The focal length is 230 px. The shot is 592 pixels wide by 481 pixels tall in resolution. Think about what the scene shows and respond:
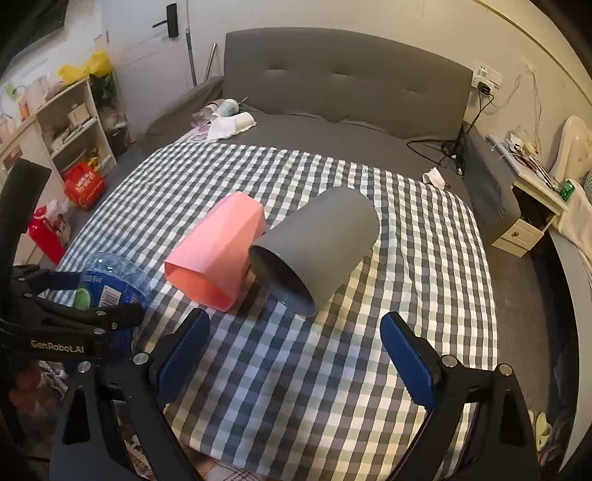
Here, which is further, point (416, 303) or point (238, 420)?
point (416, 303)

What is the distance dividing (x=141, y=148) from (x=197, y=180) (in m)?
0.696

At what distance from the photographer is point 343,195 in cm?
18.3

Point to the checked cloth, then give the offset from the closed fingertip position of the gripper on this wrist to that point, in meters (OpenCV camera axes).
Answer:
(332, 362), offset (0.028, 0.054, 0.035)

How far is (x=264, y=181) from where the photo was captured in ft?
0.954

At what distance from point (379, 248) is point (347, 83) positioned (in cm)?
89.0

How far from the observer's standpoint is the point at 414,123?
0.783 meters

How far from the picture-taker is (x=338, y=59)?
697 millimetres

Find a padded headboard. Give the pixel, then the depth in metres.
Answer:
(347,74), 0.734 metres

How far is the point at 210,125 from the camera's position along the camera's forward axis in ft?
2.769

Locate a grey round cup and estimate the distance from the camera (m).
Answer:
(317, 248), 0.150 m

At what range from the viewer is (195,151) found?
1.139 ft

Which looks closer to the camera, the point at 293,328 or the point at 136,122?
the point at 293,328

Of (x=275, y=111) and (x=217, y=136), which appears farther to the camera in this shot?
(x=275, y=111)

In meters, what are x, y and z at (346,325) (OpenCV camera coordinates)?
(0.043, 0.065, 0.184)

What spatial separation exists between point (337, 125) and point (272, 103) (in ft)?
1.096

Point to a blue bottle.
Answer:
(111, 284)

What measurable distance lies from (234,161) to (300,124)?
0.660m

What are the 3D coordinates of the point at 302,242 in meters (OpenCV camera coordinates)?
(0.005, -0.004, 0.150)

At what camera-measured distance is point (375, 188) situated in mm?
283

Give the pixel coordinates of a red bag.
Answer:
(83, 185)

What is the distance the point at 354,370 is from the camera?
0.160 meters

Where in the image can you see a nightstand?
[532, 206]
